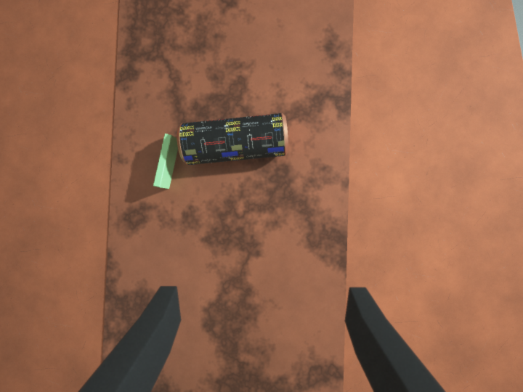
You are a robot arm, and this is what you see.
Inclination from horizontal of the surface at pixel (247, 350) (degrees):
0
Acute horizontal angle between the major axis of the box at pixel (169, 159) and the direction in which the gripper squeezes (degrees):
78
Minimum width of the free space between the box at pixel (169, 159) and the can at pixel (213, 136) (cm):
1.1
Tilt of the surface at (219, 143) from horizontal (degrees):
19
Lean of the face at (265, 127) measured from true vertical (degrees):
79
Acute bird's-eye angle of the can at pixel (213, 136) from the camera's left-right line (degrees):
5
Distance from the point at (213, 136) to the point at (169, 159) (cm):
7.4
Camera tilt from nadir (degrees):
3
